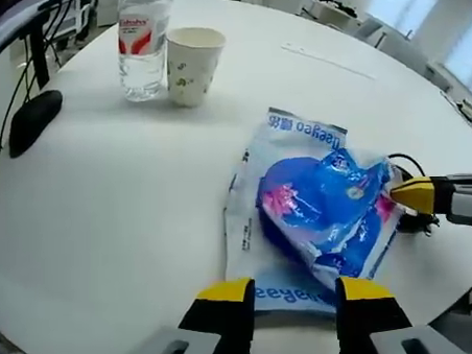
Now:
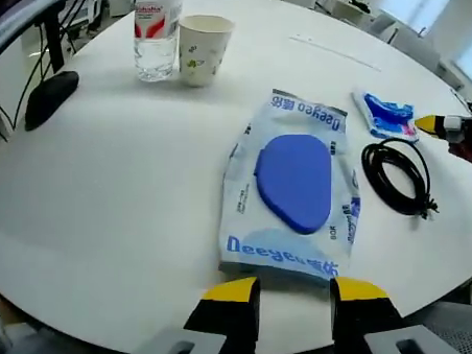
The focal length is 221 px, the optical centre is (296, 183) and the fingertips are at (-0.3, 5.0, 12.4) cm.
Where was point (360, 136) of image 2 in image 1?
[361, 154]
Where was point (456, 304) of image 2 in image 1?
[458, 315]
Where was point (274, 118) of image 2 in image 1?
[272, 140]
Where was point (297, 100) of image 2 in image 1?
[295, 119]
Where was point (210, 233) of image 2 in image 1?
[214, 272]
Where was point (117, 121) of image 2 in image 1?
[104, 148]
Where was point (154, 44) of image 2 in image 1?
[140, 60]
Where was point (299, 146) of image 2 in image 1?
[300, 171]
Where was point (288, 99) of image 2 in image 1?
[286, 118]
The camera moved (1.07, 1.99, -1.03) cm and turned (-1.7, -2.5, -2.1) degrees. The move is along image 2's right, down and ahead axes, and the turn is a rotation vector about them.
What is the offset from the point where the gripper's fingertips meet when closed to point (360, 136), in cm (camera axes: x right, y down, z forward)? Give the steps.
Same point in image 1: (361, 154)
Lens distortion: too large to triangulate
Estimated depth ≈ 29.8 cm
Right of the camera ≈ 9.1 cm
Down from the camera ≈ -6.7 cm
From the fingertips = (right, down, depth) - fingertips = (9.1, -6.7, 29.8) - (-0.3, 5.0, 12.4) = (9.4, -11.7, 17.4) cm
Between the fingers? no
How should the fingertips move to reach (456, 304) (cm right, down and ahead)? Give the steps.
Same point in image 1: (458, 315)
Lens distortion: too large to triangulate
Estimated depth ≈ 17.7 cm
Right of the camera ≈ 18.7 cm
Down from the camera ≈ 14.1 cm
From the fingertips = (right, down, depth) - fingertips = (18.7, 14.1, 17.7) - (-0.3, 5.0, 12.4) = (19.0, 9.1, 5.3) cm
Between the fingers? no
